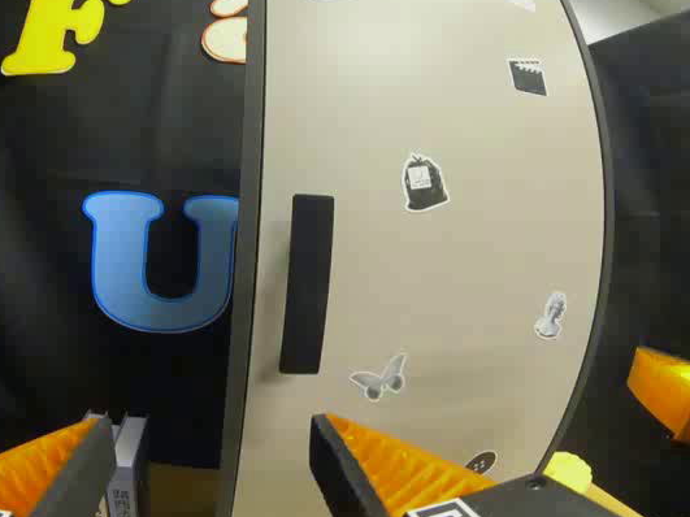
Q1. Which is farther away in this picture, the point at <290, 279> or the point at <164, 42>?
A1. the point at <164, 42>

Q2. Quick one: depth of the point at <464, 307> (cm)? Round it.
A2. around 36 cm

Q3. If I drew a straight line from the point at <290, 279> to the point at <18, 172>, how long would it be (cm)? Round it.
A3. around 69 cm

